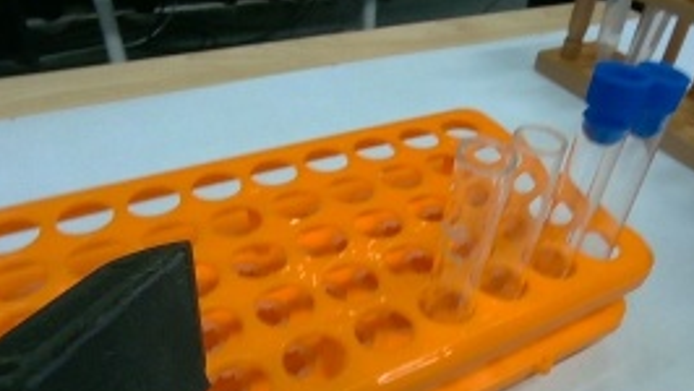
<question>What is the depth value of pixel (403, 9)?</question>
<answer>91.0 inches</answer>
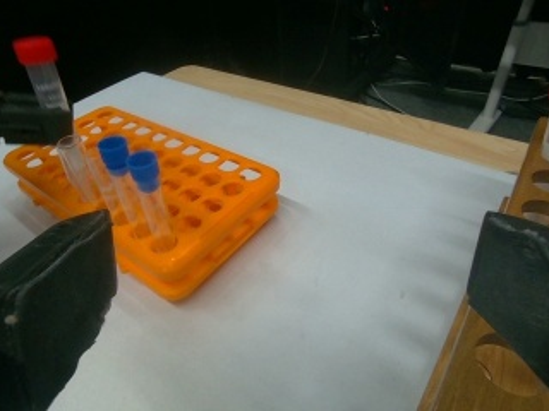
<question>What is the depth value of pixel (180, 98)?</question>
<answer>20.3 inches</answer>
